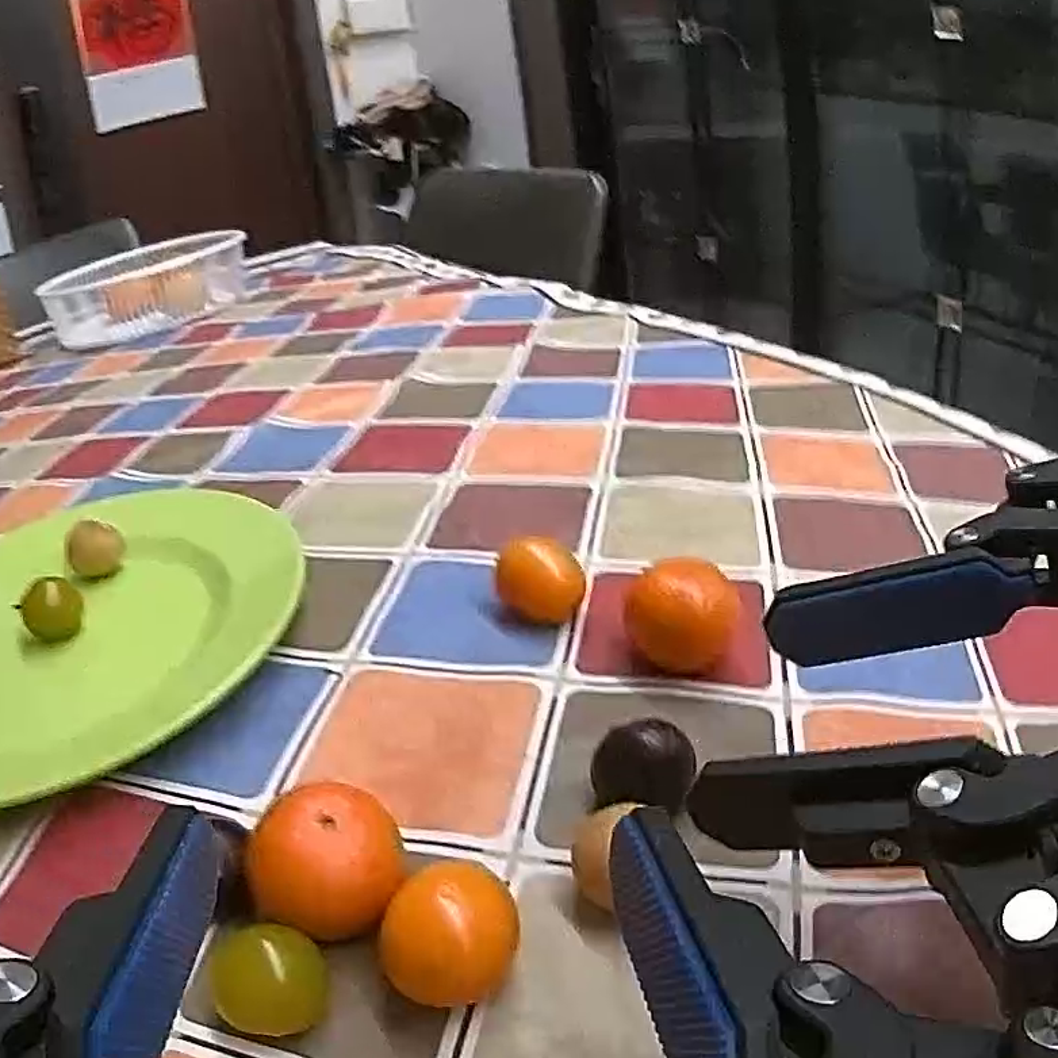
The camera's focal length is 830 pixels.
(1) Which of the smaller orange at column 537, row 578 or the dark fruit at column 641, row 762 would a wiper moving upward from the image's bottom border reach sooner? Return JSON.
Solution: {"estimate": "the dark fruit"}
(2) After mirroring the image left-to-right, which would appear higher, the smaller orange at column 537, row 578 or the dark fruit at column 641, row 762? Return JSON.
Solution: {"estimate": "the smaller orange"}
